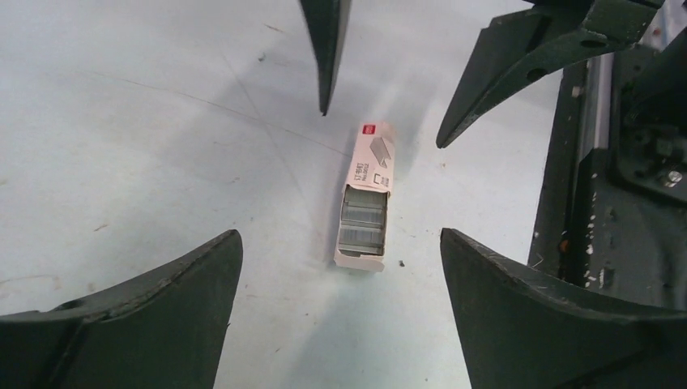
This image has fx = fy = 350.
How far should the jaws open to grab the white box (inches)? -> 1.1 inches
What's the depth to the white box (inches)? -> 8.2 inches
